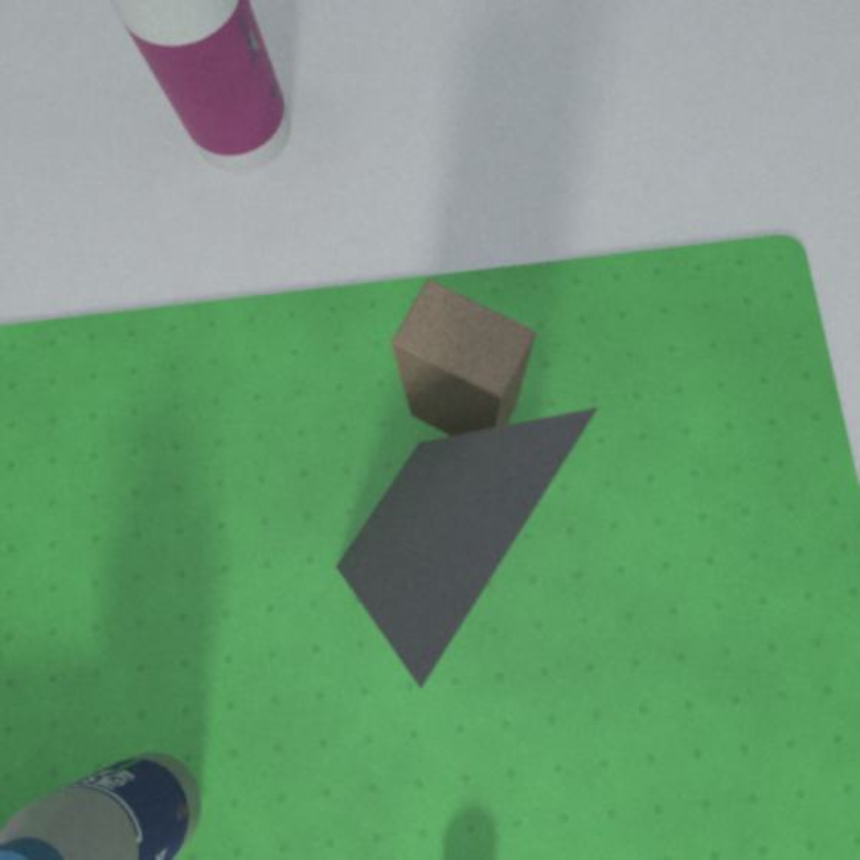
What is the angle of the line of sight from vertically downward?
Approximately 12°
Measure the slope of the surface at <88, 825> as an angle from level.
Approximately 67°
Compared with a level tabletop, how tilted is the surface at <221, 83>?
Approximately 90°
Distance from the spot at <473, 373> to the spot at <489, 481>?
Approximately 2 inches
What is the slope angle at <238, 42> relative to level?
Approximately 90°
